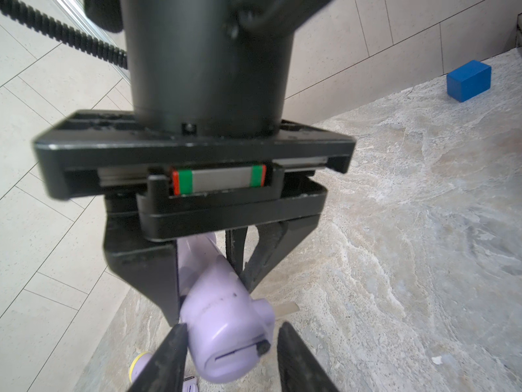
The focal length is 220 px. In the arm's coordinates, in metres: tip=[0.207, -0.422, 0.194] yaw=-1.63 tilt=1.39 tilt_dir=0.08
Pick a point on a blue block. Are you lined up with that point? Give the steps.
Blue block: pixel (469, 79)
Going straight down, the gripper lands at: (234, 329)
Error right in the picture ~ 0.257 m
Error up in the picture ~ 0.266 m
Picture right, in the arm's axes = (cos(yaw), sin(yaw)) = (cos(-1.63), sin(-1.63)) = (-0.059, -0.998)
Picture up, in the arm's axes = (-sin(yaw), cos(yaw)) = (0.998, -0.059)
Move = error right * picture right + error up * picture up = 0.257 * (-0.059, -0.998) + 0.266 * (0.998, -0.059) = (0.250, -0.272) m
Target = tip + move = (0.207, -0.422) + (0.250, -0.272) = (0.457, -0.694) m
Length of the move = sqrt(0.250**2 + (-0.272)**2) = 0.369 m
Lined up (within 0.02 m)? 0.369 >= 0.02, so no
